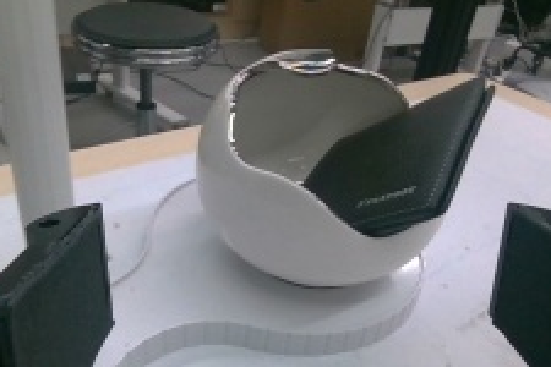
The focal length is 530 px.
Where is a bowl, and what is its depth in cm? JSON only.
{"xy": [275, 218], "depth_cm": 24.0}
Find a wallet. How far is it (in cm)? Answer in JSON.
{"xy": [402, 162], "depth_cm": 25.1}
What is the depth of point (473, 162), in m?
0.473
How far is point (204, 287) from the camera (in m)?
0.282
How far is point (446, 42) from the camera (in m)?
1.372
